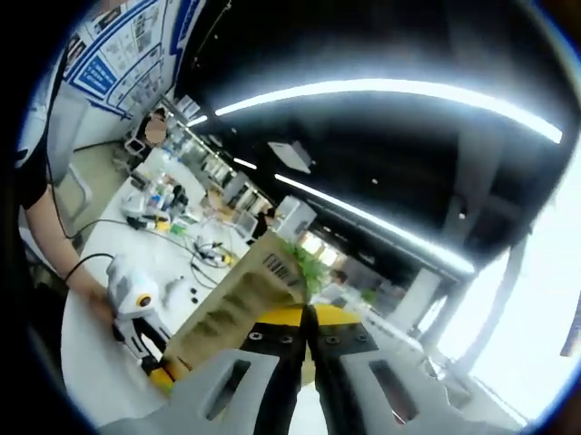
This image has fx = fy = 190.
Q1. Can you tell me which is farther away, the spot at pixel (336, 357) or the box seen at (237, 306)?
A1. The box seen at (237, 306).

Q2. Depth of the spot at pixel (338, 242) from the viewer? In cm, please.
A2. Roughly 561.2 cm.

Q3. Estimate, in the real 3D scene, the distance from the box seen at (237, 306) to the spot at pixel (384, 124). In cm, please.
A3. Roughly 262.7 cm.

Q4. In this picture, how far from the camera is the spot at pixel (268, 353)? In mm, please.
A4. Roughly 63 mm.

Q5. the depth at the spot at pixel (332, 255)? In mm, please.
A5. Roughly 5474 mm.

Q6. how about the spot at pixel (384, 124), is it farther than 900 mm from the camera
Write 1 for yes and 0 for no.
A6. 1

